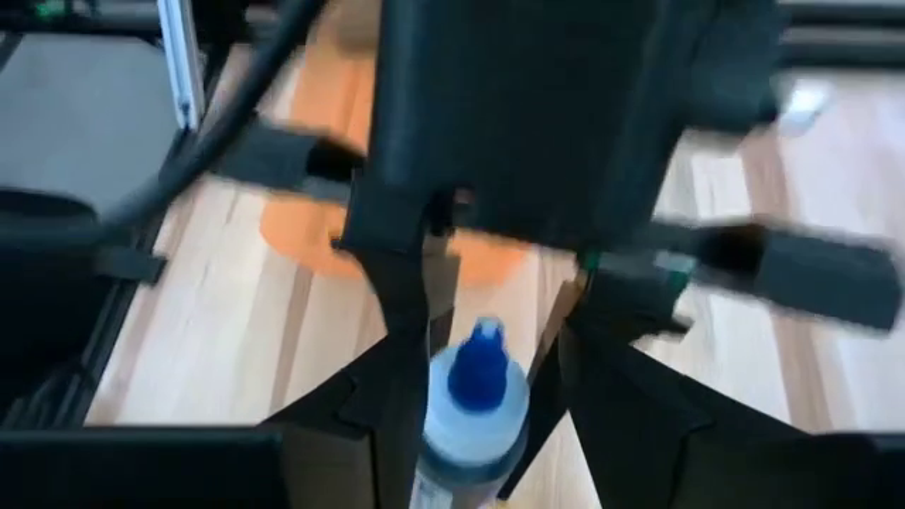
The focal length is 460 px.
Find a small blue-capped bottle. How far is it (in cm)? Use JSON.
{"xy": [475, 431], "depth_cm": 11.2}
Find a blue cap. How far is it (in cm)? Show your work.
Location: (482, 359)
Endpoints: (454, 361), (506, 367)
Apparent size = √((506 - 454)² + (367 - 361)²) = 52 px
Real size ≈ 1.2 cm
Depth = focal length · real size / apparent size = 460 · 1.2 / 52 = 10.6 cm
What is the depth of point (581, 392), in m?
0.090
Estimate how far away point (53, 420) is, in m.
0.325
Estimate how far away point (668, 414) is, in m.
0.062
